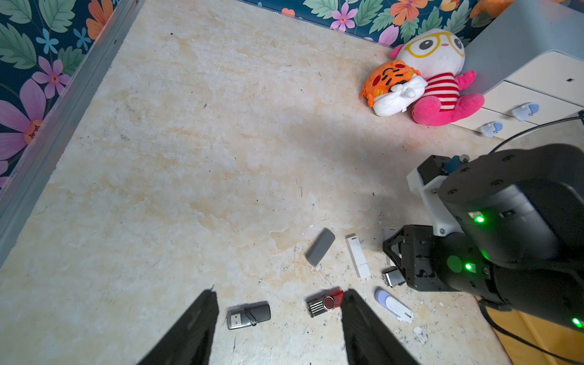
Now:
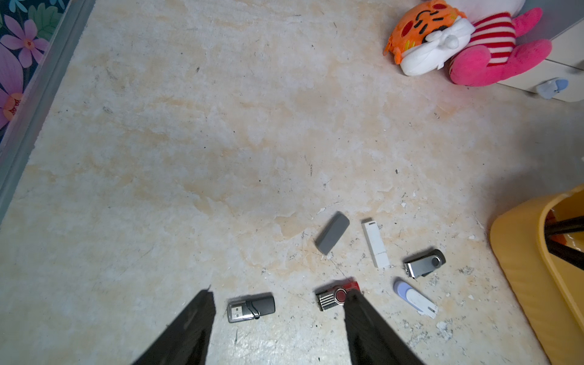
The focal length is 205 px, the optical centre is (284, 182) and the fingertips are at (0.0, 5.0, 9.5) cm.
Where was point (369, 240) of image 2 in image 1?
[352, 253]
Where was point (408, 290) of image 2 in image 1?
[387, 298]
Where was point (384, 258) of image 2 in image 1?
[366, 269]
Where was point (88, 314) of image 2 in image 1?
[95, 323]
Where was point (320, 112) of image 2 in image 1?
[308, 143]
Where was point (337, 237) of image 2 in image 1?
[324, 251]
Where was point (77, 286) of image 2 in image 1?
[86, 297]
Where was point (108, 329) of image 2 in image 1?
[113, 338]
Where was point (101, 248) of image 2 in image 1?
[111, 260]
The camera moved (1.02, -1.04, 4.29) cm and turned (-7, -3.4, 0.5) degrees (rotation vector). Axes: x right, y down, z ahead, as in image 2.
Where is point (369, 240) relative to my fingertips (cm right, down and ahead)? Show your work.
Same point in image 1: (352, 253)
Lens distortion: small, but non-square pixels can throw off triangulation
Depth: about 26.8 cm
Right of the camera: about 11.2 cm
Down from the camera: about 7.1 cm
From the fingertips = (right, down, depth) - fingertips = (11.2, 7.1, 26.8) - (0.0, 5.0, 9.5) = (11.2, 2.1, 17.3) cm
Between the fingers? no
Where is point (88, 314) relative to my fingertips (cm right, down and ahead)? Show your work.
Same point in image 1: (95, 323)
Lens distortion: small
Without the rotation = (95, 323) rotated by (7, 3.4, -0.5) degrees = (129, 285)
Shift in x = 129 - 88 = 41 px
Pixels from centre = 129 - 284 = -155 px
Depth = (focal length * move right - pixels from centre * move ahead) / shift = (205 * 1.02 - (-155) * 4.29) / 41 = (209.1 - (-664.95)) / 41 = 874.05 / 41 = 21.3 cm
Right of the camera: about -20.4 cm
Down from the camera: about 12.9 cm
From the fingertips = (right, down, depth) - fingertips = (-20.4, 12.9, 21.3) - (0.0, 5.0, 9.5) = (-20.4, 7.9, 11.8) cm
Between the fingers? no
